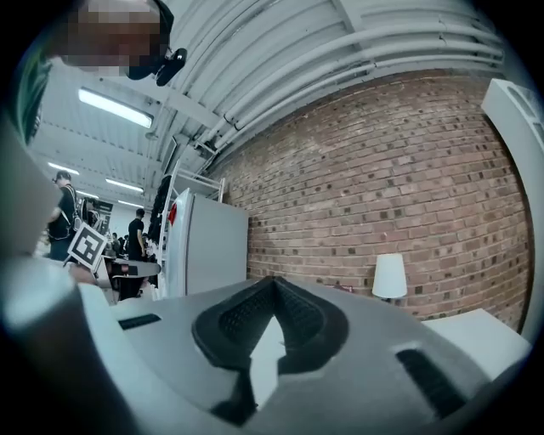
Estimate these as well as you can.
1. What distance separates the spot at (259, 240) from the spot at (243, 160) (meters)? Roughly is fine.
About 1.03 m apart.
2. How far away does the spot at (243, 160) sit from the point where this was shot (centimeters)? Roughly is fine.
That's 151 cm.
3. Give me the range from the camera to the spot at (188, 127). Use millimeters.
It's about 1634 mm away.
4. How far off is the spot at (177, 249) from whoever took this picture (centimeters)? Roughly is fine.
Its depth is about 66 cm.
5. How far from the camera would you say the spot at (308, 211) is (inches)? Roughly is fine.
I'd say 34 in.
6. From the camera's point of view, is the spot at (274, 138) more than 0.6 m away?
yes
